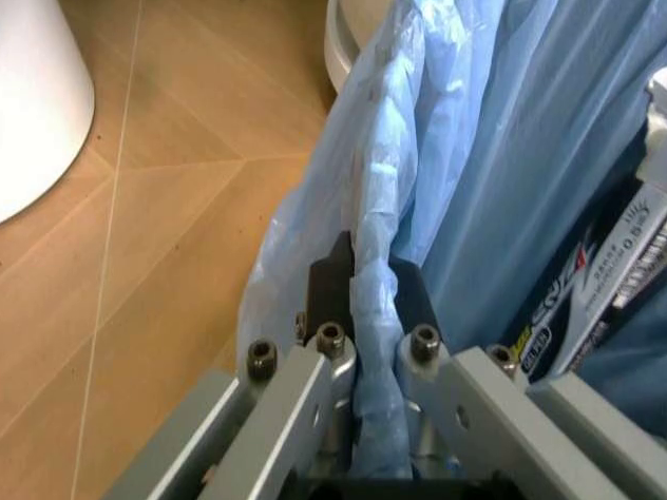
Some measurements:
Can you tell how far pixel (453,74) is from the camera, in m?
0.127m

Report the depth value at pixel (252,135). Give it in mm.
571mm

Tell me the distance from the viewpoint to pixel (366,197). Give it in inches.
3.7in

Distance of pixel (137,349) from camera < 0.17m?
no

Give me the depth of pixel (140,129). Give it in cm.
54.8cm

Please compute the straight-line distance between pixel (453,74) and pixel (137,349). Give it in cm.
43.0cm

